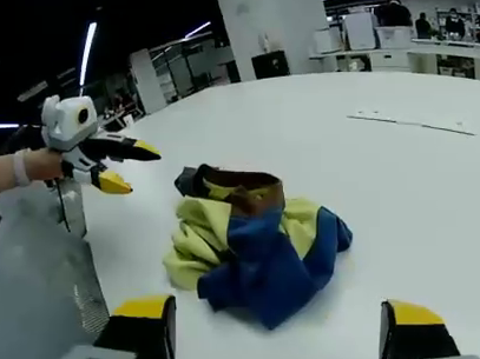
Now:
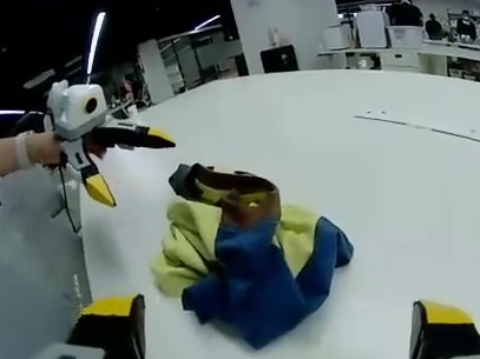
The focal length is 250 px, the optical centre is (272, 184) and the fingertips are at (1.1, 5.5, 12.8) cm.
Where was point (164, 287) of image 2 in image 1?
[177, 281]
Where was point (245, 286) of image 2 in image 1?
[255, 268]
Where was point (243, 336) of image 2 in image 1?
[257, 318]
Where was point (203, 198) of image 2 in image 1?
[211, 195]
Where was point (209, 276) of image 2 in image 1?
[221, 265]
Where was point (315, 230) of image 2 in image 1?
[317, 218]
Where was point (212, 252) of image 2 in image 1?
[225, 242]
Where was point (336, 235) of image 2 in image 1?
[336, 223]
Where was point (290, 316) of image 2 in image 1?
[300, 294]
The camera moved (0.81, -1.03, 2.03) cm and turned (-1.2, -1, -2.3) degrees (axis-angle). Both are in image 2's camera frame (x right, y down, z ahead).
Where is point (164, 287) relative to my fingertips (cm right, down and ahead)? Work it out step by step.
In image 1: (177, 281)
Lens distortion: too large to triangulate
Depth ≈ 21.2 cm
Right of the camera ≈ -10.6 cm
Down from the camera ≈ 10.1 cm
Offset = (right, down, depth) - fingertips = (-10.6, 10.1, 21.2) - (1.1, 5.5, 12.8) = (-11.7, 4.6, 8.4) cm
Between the fingers? no
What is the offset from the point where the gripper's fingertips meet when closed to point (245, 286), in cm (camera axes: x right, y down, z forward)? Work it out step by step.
In image 1: (255, 268)
Lens distortion: too large to triangulate
Depth ≈ 16.0 cm
Right of the camera ≈ -1.9 cm
Down from the camera ≈ 7.0 cm
Offset = (right, down, depth) - fingertips = (-1.9, 7.0, 16.0) - (1.1, 5.5, 12.8) = (-3.0, 1.5, 3.2) cm
Between the fingers? no
